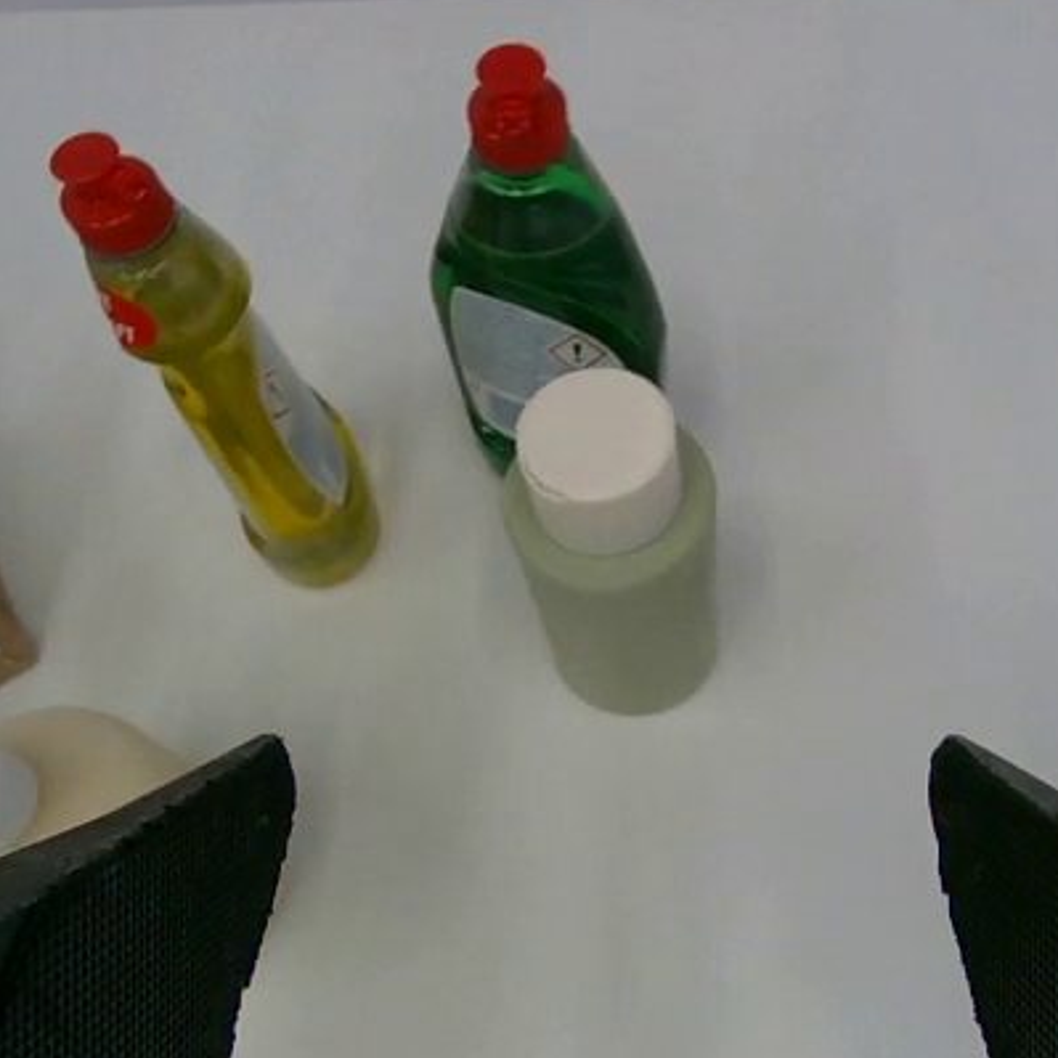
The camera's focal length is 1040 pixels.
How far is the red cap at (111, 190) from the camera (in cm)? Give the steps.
Actual size ≈ 2.7 cm
Opposite edges: (71, 221), (145, 165)
Apparent size = √((145 − 71)² + (221 − 165)²) = 93 px
Distance = focal length × actual size ÷ apparent size = 1040 × 2.7 ÷ 93 = 30.2 cm
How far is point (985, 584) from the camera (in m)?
0.446
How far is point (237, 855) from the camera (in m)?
0.126
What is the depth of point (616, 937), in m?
0.394
